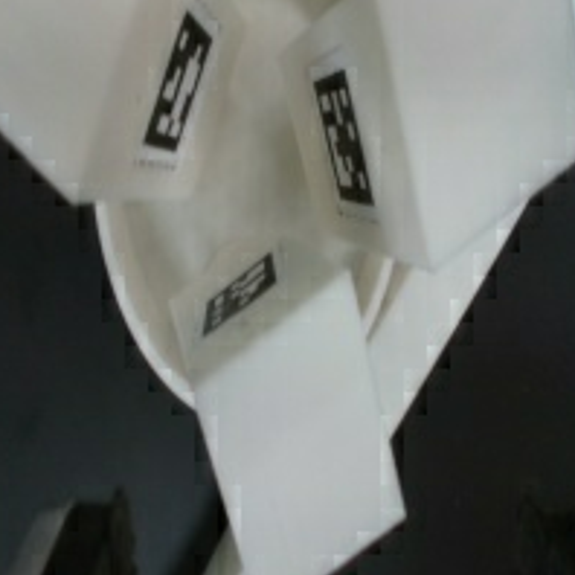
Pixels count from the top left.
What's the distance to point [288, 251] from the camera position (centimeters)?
12.1cm
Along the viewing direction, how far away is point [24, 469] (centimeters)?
18.7cm
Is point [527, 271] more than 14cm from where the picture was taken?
yes
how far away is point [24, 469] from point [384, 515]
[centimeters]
15.6cm
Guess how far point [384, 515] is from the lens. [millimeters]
98mm
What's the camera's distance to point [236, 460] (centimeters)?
9.4cm
